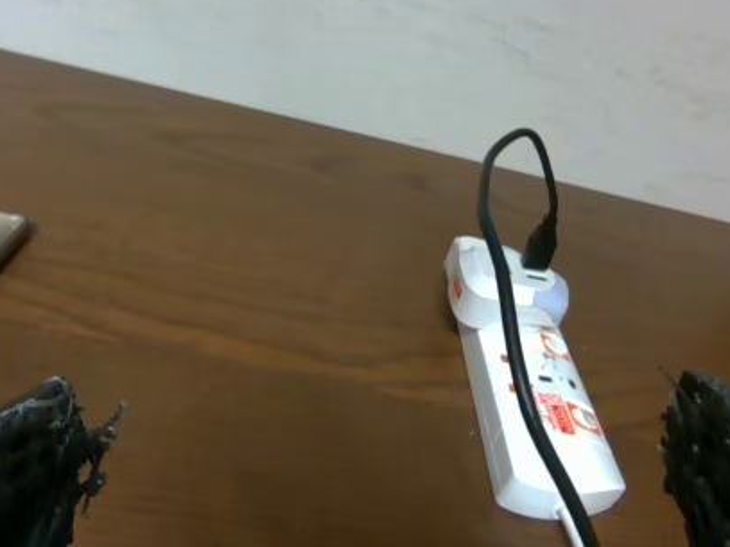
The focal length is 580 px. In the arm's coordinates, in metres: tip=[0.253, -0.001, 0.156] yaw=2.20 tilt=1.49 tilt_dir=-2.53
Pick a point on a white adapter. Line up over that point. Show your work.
White adapter: at (521, 477)
Where the gripper would land: below the image
Gap right in the image ≈ 0.107 m
Gap up in the image ≈ 0.111 m
Image right, in the arm's axes = (cos(yaw), sin(yaw)) = (cos(2.20), sin(2.20)) = (-0.589, 0.808)
Image up, in the arm's axes = (-sin(yaw), cos(yaw)) = (-0.808, -0.589)
Move = gap right * image right + gap up * image up = 0.107 * (-0.589, 0.808) + 0.111 * (-0.808, -0.589) = (-0.153, 0.021) m
New position = tip + move = (0.253, -0.001) + (-0.153, 0.021) = (0.100, 0.020) m
Distance to move = sqrt((-0.153)^2 + 0.021^2) = 0.154 m
Lined up to begin with (within 0.02 m)? 0.154 >= 0.02, so no
